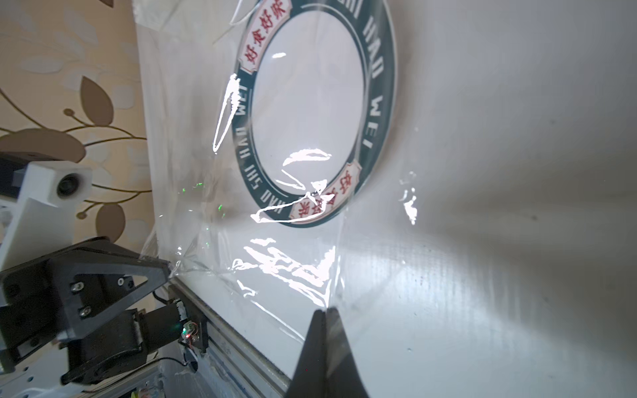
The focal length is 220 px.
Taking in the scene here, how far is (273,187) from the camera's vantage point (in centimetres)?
21.0

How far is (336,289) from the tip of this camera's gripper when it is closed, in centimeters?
7.9

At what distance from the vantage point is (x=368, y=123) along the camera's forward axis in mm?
141

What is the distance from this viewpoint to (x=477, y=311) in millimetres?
114

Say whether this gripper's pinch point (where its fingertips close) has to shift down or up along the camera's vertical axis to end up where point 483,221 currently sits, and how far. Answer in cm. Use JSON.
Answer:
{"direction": "up", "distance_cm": 3.9}

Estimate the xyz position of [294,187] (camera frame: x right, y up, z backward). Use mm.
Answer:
(-22, 7, -191)

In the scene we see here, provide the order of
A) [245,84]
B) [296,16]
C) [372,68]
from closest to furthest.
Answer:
[372,68] < [296,16] < [245,84]

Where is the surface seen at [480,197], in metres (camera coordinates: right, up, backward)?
(0.078, 0.000, -0.108)

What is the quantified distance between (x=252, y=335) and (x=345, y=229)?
210 millimetres

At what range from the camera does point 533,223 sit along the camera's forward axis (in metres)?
0.10

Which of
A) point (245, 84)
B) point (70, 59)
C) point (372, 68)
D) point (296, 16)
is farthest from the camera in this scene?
point (70, 59)

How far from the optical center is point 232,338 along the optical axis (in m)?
0.32

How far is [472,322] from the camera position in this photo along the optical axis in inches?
4.54

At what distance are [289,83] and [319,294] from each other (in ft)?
0.54

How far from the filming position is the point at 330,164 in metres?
0.16

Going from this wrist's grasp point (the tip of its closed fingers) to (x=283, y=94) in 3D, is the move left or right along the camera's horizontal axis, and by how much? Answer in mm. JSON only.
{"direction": "left", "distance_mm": 32}

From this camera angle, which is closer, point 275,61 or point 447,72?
point 447,72

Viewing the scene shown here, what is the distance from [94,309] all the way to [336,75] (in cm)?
28.5

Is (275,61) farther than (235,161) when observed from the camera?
No

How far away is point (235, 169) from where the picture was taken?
0.838ft

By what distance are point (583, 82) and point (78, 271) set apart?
345 mm

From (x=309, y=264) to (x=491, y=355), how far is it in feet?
0.41

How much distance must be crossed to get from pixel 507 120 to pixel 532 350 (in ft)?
0.32

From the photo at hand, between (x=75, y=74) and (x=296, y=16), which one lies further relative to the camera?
(x=75, y=74)

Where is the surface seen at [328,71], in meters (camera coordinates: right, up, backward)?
(0.006, 0.083, -0.158)

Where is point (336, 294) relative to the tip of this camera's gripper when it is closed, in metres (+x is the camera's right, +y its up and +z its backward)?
(0.011, -0.020, -0.077)

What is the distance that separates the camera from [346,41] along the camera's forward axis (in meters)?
0.15
